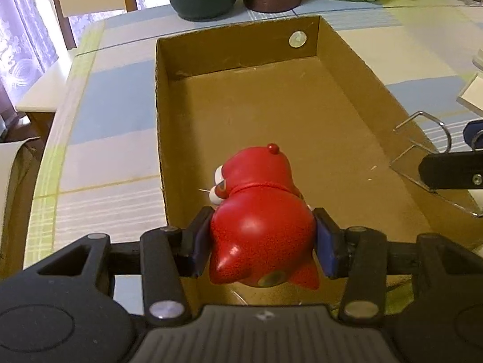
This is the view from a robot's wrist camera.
The cardboard box at pixel (x=233, y=88) stays put while the glossy red toy figurine is moved to it. Is that move closer to the camera or farther from the camera? farther
Tell me whether the cardboard box at pixel (x=233, y=88) needs to go down or up in the image to reach the glossy red toy figurine. down
Is the glossy red toy figurine under 2 centimeters wide? no
